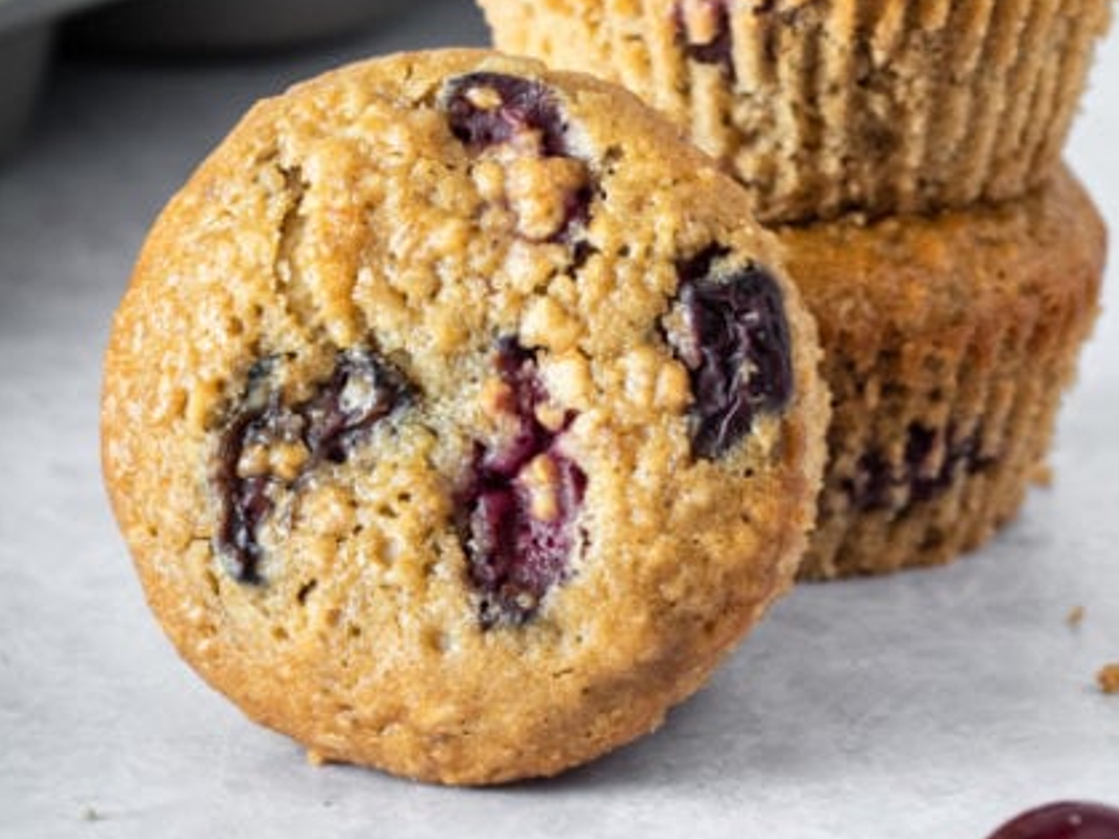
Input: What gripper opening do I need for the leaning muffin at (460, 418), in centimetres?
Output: 6.9
